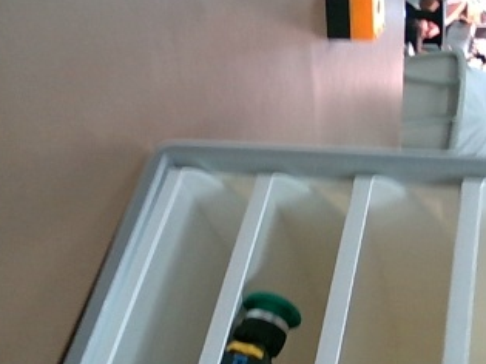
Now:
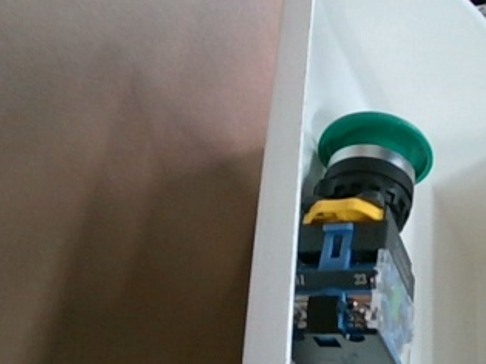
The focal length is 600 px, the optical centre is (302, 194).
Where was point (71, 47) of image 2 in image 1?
out of view
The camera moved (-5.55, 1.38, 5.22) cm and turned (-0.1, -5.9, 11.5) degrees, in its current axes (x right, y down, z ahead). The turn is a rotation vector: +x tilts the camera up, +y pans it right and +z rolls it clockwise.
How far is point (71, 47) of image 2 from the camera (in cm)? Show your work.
Match in image 1: out of view, so can't triangulate
Depth: about 21.0 cm
